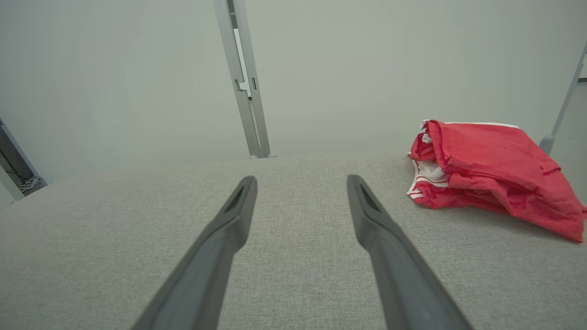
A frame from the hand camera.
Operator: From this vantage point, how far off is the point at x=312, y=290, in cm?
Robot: ~21.3 centimeters
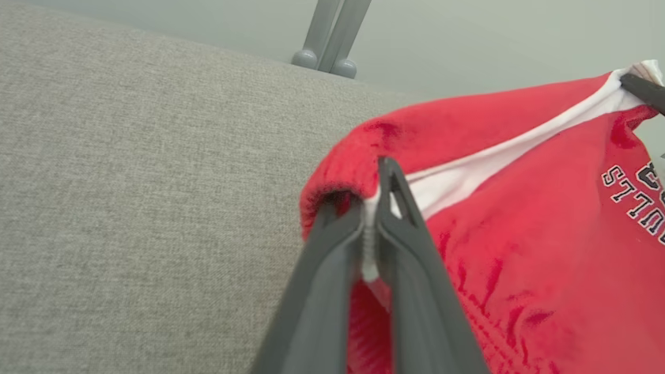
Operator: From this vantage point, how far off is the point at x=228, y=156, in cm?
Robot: ~20.5 centimeters
